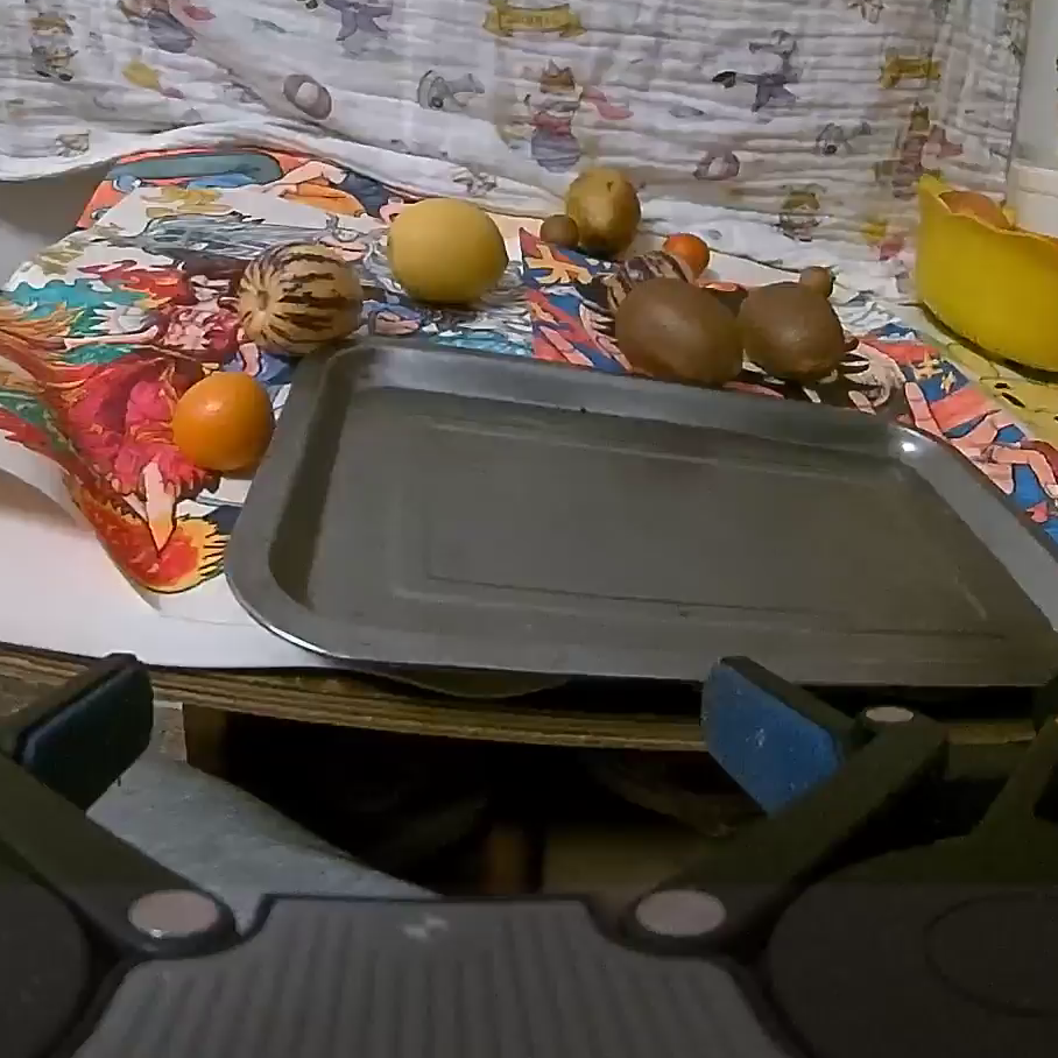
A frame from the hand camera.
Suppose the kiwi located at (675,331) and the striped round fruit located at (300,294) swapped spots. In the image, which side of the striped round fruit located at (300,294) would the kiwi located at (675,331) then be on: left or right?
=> Left.
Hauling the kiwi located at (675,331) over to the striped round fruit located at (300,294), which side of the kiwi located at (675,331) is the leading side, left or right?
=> Left.
